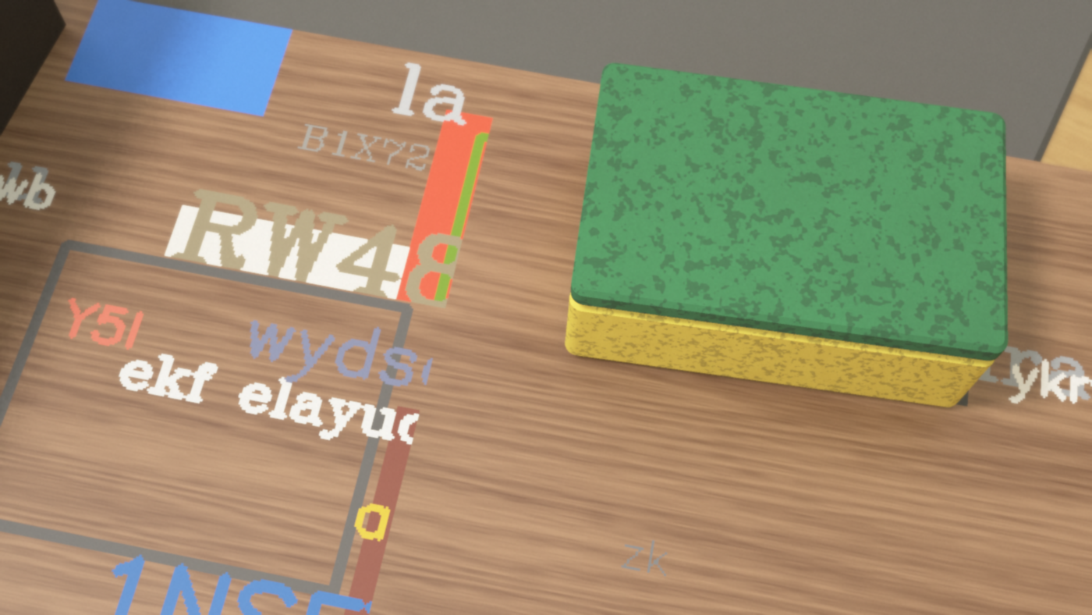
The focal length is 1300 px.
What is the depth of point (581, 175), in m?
0.300
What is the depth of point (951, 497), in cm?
27.0
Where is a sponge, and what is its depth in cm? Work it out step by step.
Pixel: (792, 236)
Endpoints: (581, 207), (1006, 264)
Size in pixels = √((1006 − 581)² + (264 − 207)²) = 429 px
Real size ≈ 8.5 cm
Depth = focal length × real size / size in pixels = 1300 × 8.5 / 429 = 25.8 cm
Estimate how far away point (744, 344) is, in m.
0.261
